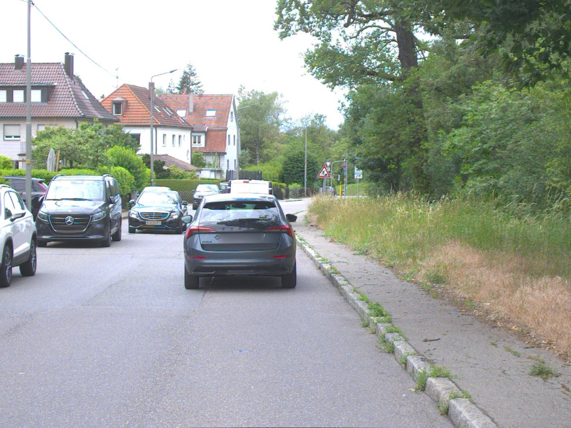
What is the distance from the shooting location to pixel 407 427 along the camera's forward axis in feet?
27.5

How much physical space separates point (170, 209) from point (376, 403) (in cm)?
3139

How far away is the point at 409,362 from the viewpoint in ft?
35.8

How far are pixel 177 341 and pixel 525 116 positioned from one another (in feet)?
77.2

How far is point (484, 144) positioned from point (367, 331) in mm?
22450

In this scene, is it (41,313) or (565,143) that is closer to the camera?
(41,313)

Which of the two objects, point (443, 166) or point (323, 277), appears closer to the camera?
point (323, 277)

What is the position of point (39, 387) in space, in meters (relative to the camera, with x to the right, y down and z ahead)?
(-2.01, 1.41, 9.97)

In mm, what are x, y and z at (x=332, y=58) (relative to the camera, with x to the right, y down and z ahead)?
(1982, -6549, 51720)

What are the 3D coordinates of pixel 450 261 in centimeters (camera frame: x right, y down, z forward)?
(264, 76, 1960)

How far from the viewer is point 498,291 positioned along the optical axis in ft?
51.5

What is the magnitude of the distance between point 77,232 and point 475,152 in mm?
11813

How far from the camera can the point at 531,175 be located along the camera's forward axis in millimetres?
30240

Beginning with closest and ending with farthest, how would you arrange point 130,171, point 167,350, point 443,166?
point 167,350 → point 443,166 → point 130,171

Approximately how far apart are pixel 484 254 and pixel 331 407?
10.8 metres

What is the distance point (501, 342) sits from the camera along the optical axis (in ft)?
39.7

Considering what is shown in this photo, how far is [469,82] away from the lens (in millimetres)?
39870

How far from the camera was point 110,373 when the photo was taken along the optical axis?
10.7 meters

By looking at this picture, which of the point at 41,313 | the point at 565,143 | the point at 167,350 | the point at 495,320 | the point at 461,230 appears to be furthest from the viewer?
the point at 565,143

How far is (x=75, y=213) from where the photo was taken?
103ft

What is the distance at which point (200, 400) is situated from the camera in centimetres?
936

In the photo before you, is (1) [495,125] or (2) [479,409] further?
(1) [495,125]

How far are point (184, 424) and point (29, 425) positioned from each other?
3.44 feet
